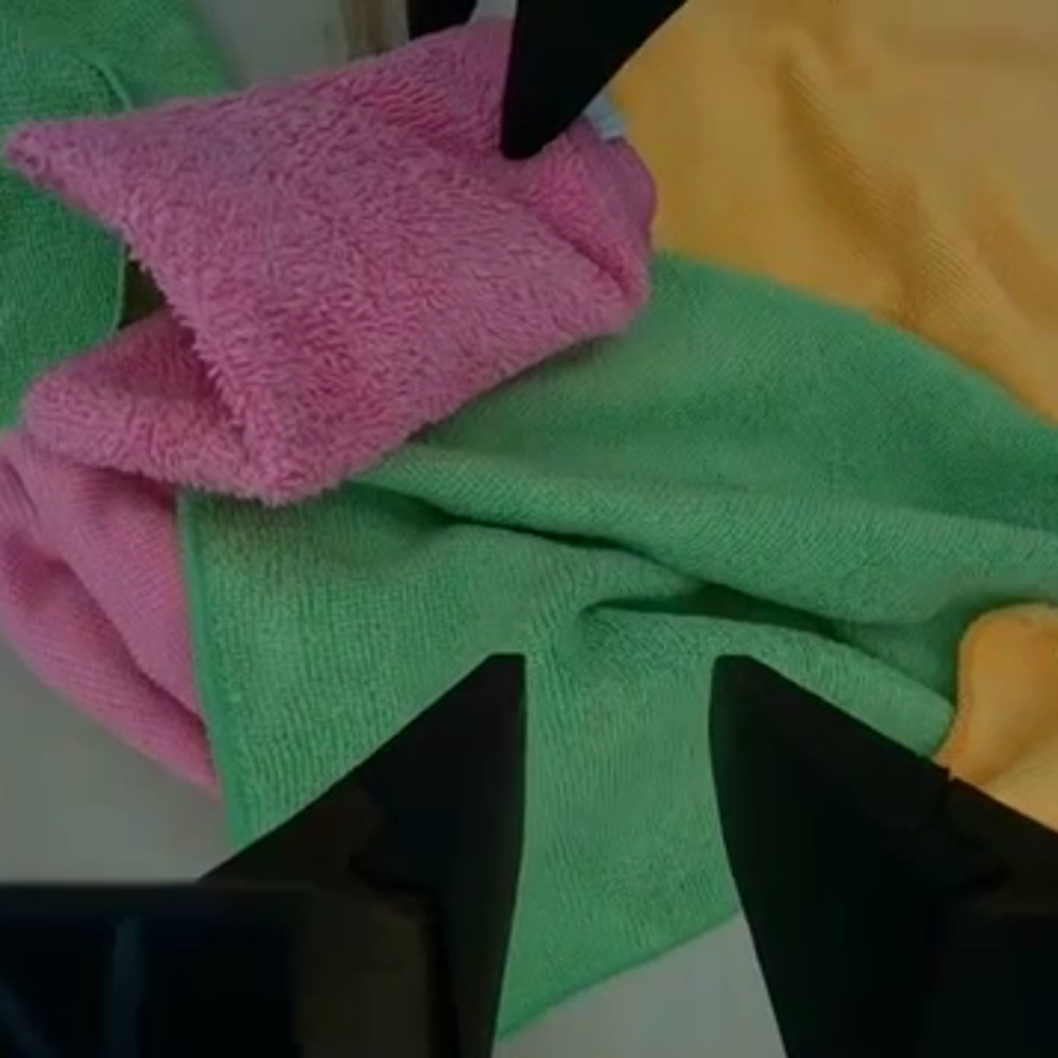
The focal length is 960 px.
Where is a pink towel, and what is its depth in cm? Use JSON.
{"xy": [380, 265], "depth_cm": 21.8}
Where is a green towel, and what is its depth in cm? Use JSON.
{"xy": [709, 523], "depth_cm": 24.9}
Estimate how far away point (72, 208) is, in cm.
24.0
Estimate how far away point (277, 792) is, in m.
0.199
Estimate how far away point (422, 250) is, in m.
0.224
